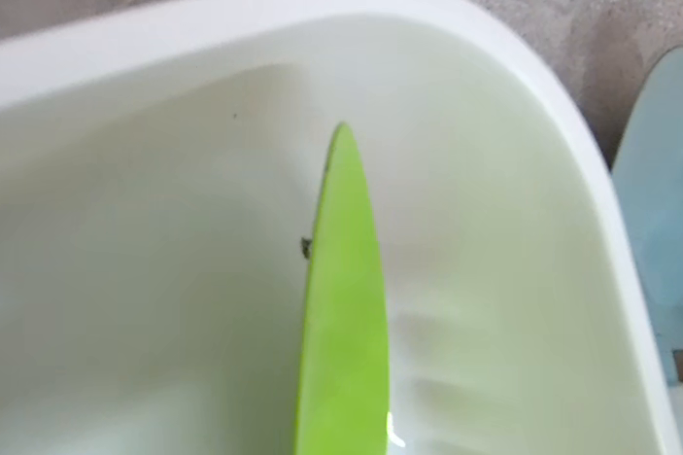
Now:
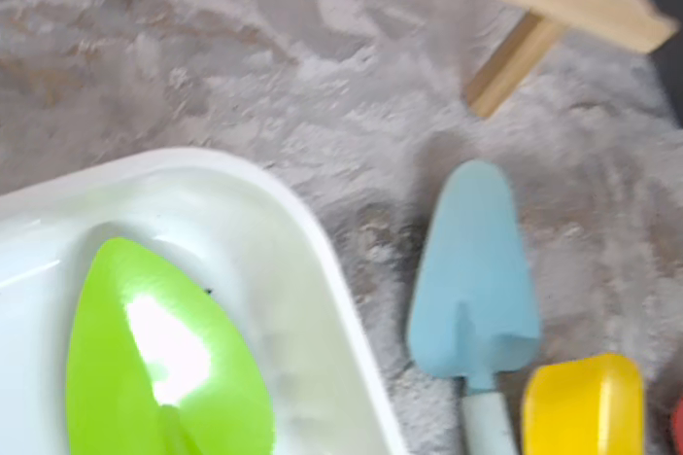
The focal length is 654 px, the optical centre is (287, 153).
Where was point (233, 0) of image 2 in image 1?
out of view
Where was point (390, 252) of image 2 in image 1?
hidden
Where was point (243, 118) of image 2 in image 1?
out of view
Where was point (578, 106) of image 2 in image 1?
out of view
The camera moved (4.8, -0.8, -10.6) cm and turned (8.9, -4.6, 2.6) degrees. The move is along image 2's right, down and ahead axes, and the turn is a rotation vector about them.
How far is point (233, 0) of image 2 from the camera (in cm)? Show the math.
Match in image 1: out of view, so can't triangulate
Depth ≈ 28.0 cm
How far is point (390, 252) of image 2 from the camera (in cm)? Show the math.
Match in image 1: hidden, so can't triangulate
Depth ≈ 29.0 cm
